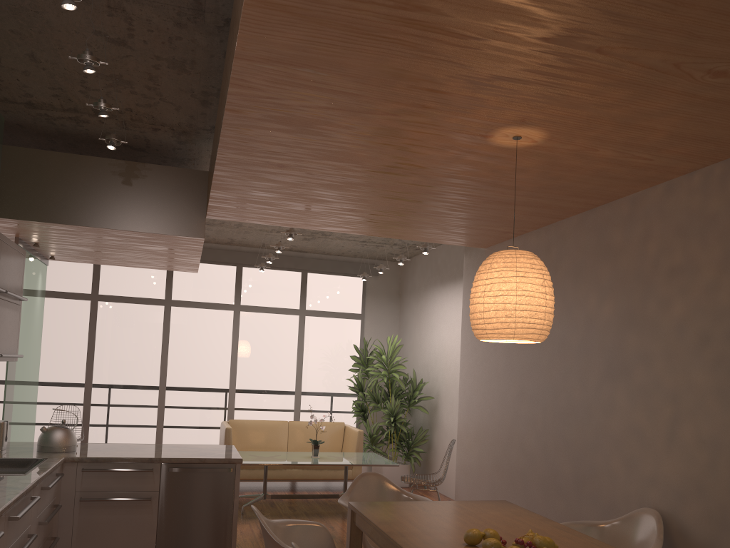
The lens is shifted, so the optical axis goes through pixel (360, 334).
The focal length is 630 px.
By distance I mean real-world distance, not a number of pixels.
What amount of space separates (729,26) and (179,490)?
4.06 m

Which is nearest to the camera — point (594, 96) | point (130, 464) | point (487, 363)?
point (594, 96)

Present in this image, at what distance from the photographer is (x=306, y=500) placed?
24.6 ft

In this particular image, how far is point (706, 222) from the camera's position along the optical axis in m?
3.44

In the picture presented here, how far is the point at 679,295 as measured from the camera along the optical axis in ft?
11.8

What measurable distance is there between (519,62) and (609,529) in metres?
2.79

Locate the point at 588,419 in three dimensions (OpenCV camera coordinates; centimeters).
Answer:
(157, 58, 433)

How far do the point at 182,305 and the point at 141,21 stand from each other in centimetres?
637

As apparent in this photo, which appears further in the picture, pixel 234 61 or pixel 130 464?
pixel 130 464

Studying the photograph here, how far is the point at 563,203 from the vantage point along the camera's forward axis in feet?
14.2

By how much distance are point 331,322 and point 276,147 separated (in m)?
6.65

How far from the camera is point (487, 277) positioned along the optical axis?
301cm

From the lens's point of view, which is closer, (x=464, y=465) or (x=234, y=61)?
(x=234, y=61)

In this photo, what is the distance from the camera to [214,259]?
9576mm

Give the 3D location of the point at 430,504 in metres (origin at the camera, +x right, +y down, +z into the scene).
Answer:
(0.41, 1.00, 3.73)

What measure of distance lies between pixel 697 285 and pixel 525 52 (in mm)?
1854

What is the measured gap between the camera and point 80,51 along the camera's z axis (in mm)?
3756

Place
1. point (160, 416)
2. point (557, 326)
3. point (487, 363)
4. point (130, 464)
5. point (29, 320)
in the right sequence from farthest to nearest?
point (160, 416) > point (29, 320) > point (487, 363) > point (557, 326) > point (130, 464)

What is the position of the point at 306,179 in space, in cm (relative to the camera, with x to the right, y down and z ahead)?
(-35, -100, 406)

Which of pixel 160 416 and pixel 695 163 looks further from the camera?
pixel 160 416

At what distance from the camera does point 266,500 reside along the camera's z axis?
24.3 ft

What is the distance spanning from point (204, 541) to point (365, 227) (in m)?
2.78

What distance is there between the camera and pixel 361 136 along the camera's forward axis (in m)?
3.27
